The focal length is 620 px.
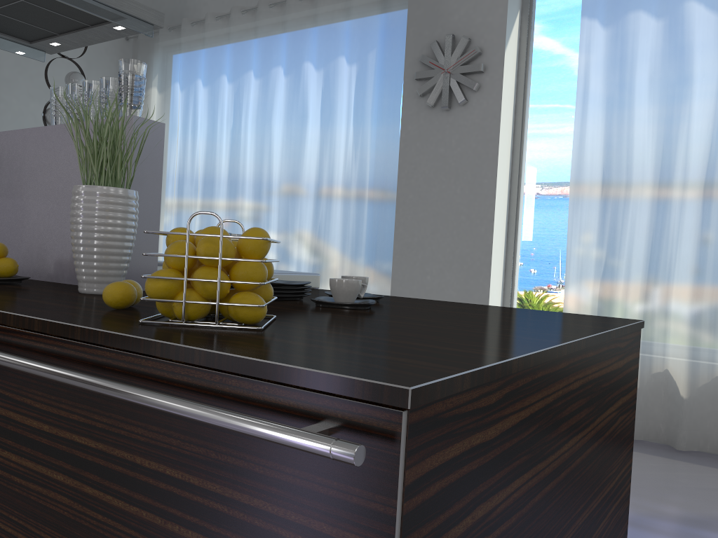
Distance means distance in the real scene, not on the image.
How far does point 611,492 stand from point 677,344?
95.0 inches

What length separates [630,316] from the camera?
3.66 meters

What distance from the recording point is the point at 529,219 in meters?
4.21

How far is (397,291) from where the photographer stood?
4442 mm

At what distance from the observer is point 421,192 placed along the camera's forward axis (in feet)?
14.3

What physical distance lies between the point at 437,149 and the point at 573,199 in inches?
38.8

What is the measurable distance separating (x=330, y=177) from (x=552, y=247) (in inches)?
70.6

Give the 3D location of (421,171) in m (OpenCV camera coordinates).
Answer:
(0.44, -0.69, 4.35)

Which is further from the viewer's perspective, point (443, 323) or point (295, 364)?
point (443, 323)

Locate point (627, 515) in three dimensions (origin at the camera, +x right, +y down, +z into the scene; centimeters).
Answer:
(71, 65, 164)

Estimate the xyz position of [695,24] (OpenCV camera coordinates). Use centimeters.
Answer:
(191, -138, 352)

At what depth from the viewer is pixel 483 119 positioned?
4.11 metres

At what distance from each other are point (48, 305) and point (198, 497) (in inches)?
22.7

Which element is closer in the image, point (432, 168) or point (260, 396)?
point (260, 396)

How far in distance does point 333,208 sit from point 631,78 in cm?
228

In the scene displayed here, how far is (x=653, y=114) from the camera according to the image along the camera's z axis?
358cm

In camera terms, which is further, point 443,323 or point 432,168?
point 432,168

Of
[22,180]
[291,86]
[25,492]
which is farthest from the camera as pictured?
[291,86]

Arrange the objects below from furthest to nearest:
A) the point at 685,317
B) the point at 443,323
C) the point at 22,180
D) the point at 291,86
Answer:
the point at 291,86
the point at 685,317
the point at 22,180
the point at 443,323

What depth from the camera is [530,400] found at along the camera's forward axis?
90cm

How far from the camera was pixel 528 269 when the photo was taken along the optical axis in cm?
421

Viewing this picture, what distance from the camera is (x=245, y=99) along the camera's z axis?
17.9 feet

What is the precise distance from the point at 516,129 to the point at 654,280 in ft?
4.48
